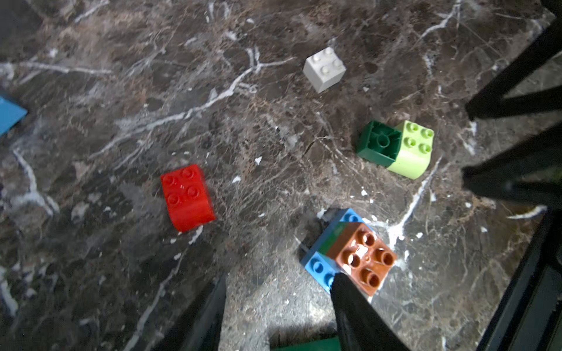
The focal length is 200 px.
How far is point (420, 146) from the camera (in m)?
0.196
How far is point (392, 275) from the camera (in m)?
0.185
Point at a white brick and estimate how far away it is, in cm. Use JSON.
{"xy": [325, 68], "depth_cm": 20.6}
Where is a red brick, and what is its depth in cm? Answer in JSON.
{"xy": [186, 198], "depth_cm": 16.5}
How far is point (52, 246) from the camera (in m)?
0.164
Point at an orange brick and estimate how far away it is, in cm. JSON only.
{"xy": [363, 256], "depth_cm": 12.8}
